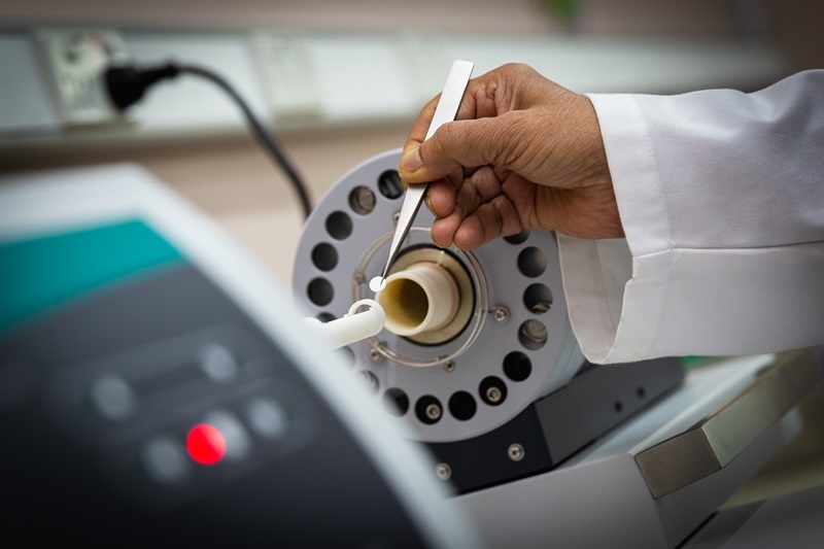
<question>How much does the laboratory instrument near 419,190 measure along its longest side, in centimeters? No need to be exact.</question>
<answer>~12 centimetres.</answer>
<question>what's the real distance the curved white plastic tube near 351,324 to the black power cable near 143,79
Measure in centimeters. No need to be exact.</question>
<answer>~46 centimetres.</answer>
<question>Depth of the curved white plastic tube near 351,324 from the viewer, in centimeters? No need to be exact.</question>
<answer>~59 centimetres.</answer>
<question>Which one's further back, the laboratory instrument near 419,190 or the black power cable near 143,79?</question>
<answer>The black power cable.</answer>
